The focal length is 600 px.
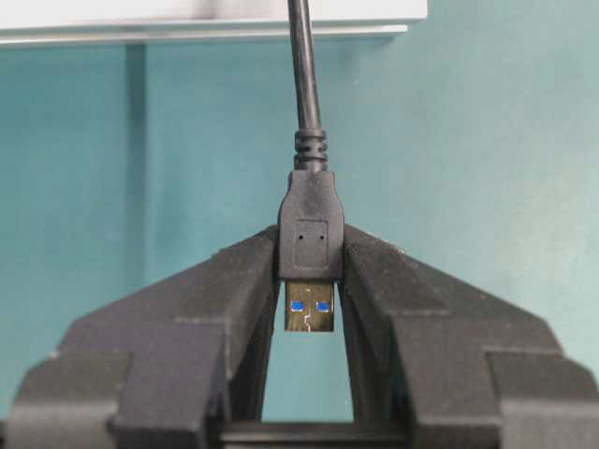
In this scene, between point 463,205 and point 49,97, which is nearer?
point 49,97

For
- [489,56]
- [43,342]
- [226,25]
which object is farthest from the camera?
[489,56]

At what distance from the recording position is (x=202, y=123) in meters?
0.216

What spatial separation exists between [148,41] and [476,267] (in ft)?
0.496

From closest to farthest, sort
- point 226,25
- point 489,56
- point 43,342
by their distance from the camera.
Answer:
1. point 226,25
2. point 43,342
3. point 489,56

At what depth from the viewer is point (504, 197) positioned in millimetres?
238

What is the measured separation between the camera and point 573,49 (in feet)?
0.783

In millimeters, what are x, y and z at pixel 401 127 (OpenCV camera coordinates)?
(43, -36, 229)

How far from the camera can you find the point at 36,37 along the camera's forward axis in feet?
0.617

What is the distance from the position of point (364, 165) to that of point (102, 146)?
0.316 ft

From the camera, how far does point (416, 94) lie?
0.229 m

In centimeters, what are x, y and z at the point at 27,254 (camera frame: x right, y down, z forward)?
(-9.2, 1.2, 21.0)

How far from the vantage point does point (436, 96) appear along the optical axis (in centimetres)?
23.0

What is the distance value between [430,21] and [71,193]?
14.8 centimetres

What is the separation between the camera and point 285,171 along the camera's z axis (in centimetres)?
22.3

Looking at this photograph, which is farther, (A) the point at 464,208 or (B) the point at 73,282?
(A) the point at 464,208

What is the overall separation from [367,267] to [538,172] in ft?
0.519

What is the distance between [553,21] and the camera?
237 mm

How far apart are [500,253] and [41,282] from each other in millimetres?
175

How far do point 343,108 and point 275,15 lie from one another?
49 mm

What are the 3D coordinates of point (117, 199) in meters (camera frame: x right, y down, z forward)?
(-0.061, -0.007, 0.213)

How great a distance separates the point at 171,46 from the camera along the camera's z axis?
21.2 centimetres

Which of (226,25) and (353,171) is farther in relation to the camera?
(353,171)
